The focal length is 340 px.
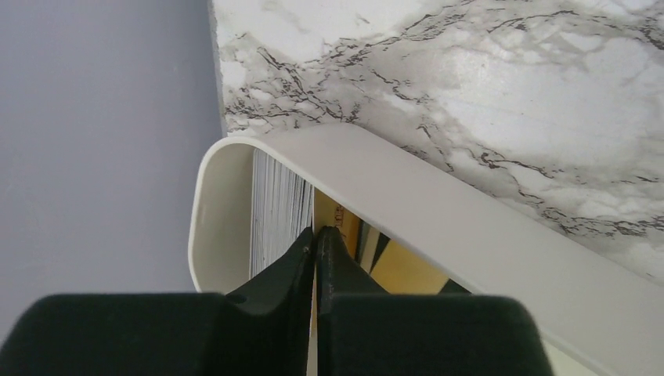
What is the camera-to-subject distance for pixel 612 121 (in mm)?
131

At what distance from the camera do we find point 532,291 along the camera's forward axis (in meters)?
0.104

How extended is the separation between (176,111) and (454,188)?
0.209 meters

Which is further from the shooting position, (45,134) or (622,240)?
(45,134)

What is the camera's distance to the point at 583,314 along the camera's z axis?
0.102m

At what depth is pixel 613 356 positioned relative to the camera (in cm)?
9.0

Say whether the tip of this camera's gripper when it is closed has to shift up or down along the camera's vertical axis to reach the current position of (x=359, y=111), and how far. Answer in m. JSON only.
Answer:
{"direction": "up", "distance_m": 0.063}

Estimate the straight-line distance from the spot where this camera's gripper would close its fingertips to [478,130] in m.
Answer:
0.088

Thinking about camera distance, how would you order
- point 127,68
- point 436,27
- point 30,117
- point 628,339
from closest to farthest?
point 628,339 < point 436,27 < point 30,117 < point 127,68

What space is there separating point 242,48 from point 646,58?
0.202 m

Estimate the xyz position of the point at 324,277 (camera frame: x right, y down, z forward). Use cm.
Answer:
(-0.3, 2.3, 9.0)

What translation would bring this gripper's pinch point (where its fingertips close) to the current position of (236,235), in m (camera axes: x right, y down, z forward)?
(-0.046, 0.005, 0.034)

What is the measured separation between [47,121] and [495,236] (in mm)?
239

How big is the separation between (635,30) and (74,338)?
175 millimetres

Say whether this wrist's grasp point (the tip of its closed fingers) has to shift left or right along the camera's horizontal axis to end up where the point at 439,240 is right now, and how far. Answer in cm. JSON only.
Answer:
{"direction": "right", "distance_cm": 4.2}

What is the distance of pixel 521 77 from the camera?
0.468 ft

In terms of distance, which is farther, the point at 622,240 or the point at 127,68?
the point at 127,68

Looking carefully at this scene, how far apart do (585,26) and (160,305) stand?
0.539 ft

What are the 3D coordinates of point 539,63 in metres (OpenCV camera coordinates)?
(0.084, -0.053, 0.138)

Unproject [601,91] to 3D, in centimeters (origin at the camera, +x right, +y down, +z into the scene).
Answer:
(10.3, -3.9, 13.0)

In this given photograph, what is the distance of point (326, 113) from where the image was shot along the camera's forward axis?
197 millimetres

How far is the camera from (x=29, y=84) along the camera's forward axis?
182 millimetres

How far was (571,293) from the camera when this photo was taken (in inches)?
4.34

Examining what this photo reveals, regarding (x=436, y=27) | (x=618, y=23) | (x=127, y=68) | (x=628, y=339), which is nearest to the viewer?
(x=628, y=339)

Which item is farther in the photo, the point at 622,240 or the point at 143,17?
the point at 143,17

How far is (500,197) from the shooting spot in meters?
0.159

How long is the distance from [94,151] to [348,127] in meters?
0.162
